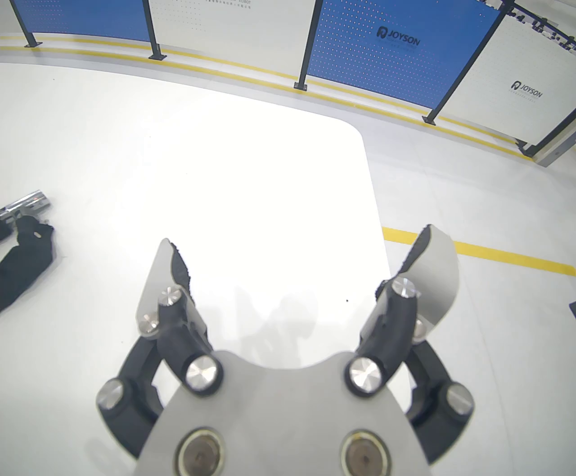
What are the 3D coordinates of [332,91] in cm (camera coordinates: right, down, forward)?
(48.2, -147.6, 225.6)

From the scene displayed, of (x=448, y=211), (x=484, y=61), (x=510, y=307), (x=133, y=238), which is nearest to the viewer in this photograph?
(x=133, y=238)

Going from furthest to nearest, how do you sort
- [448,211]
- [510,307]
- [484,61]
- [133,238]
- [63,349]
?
[484,61], [448,211], [510,307], [133,238], [63,349]

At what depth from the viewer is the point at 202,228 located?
242mm

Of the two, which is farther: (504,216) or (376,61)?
(376,61)

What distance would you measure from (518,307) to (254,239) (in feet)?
5.43

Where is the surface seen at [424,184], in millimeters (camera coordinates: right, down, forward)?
(1048, -346, 1617)

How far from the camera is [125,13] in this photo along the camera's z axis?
70.74 inches

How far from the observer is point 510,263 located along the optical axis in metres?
1.29

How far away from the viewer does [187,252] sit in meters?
0.22

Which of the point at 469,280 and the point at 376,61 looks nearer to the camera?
the point at 469,280

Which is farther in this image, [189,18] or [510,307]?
[189,18]

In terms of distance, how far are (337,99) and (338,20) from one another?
2.085 ft

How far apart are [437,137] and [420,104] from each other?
0.41m

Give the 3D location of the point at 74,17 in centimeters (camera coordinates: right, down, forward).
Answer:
(-213.8, -213.0, 181.2)

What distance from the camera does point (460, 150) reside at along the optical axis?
2027mm

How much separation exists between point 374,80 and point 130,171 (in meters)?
2.55

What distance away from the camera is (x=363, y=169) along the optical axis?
356mm

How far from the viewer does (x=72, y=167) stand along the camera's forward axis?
0.25 metres

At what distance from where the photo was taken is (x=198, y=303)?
199mm

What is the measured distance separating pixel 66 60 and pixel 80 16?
0.47m

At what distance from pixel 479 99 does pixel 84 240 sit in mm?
3084

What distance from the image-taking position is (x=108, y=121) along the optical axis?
0.31m
